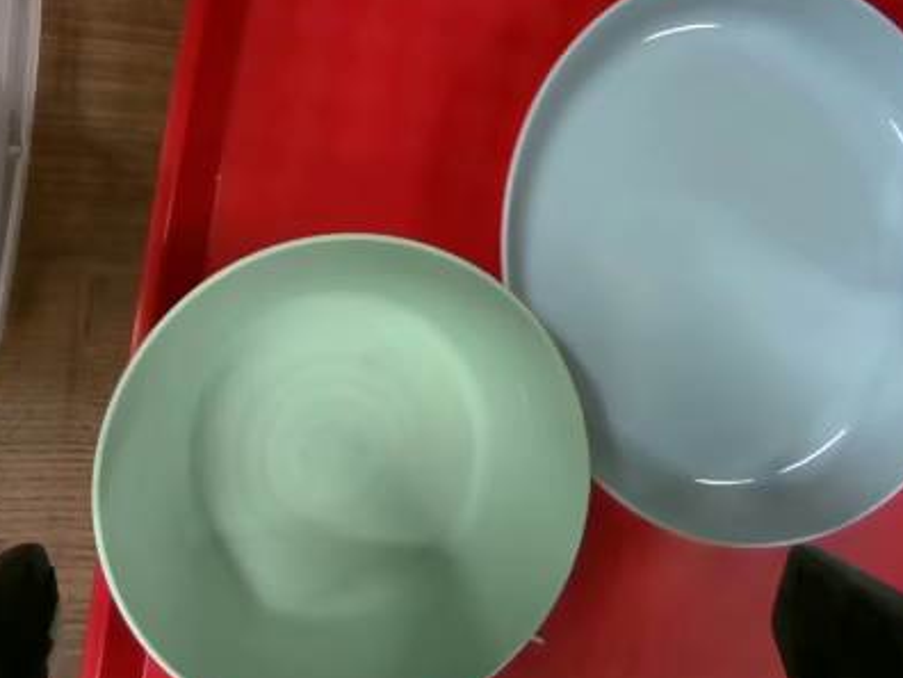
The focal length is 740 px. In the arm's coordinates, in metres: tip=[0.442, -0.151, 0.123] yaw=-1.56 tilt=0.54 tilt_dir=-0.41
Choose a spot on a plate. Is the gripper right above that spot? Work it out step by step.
Plate: pixel (749, 183)
Going straight down, the gripper lands at: (317, 448)
Offset right in the image ~ 0.148 m
Offset up in the image ~ 0.087 m
Image right, in the arm's axes = (cos(yaw), sin(yaw)) = (cos(-1.56), sin(-1.56)) = (0.011, -1.000)
Image up, in the arm's axes = (-sin(yaw), cos(yaw)) = (1.000, 0.011)
Move = offset right * image right + offset up * image up = 0.148 * (0.011, -1.000) + 0.087 * (1.000, 0.011) = (0.089, -0.147) m
Goal = tip + move = (0.442, -0.151) + (0.089, -0.147) = (0.531, -0.298) m
Length of the move = sqrt(0.089**2 + (-0.147)**2) = 0.172 m
Lined up (within 0.02 m)? 0.172 >= 0.02, so no
